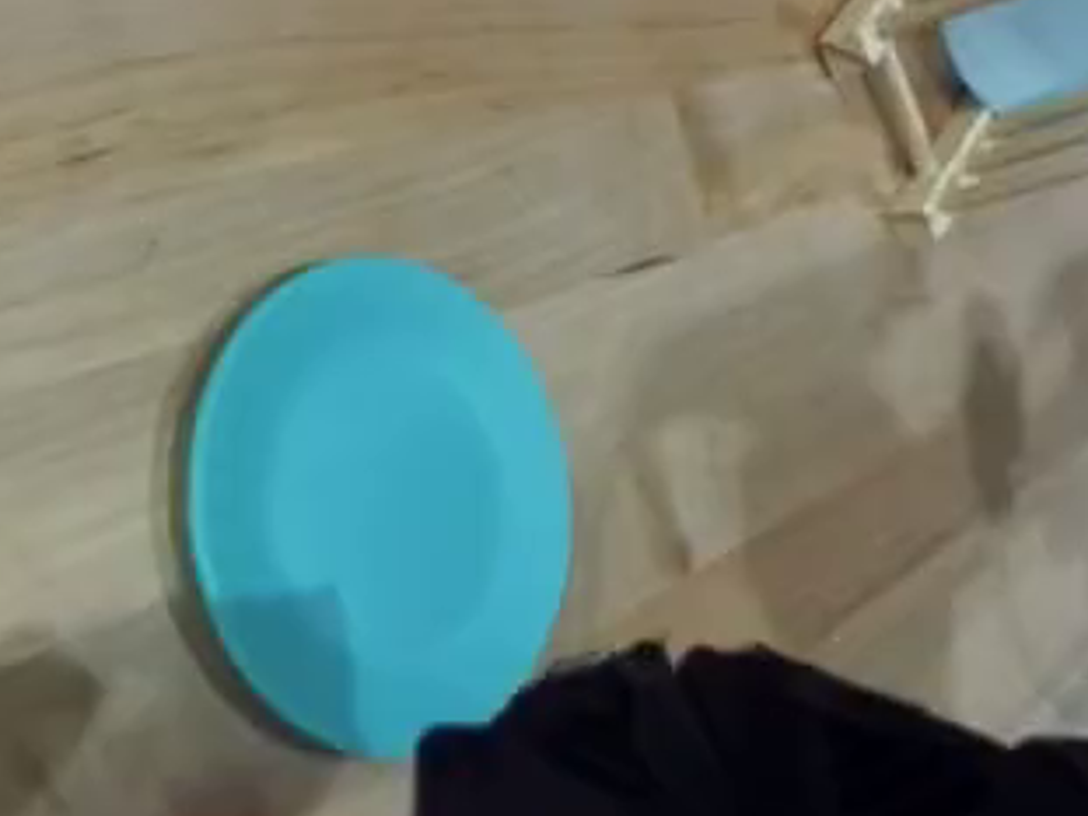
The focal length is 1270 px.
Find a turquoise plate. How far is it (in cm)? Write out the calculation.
Position in the image: (379, 474)
Edges: (377, 260), (377, 758)
Span in the image = 758 − 260 = 498 px
Physical span ≈ 11.4 cm
Distance = focal length × physical span ÷ span in the image = 1270 × 11.4 ÷ 498 = 29.1 cm
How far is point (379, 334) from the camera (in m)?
0.297
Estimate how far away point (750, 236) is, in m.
0.403
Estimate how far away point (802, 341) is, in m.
0.421
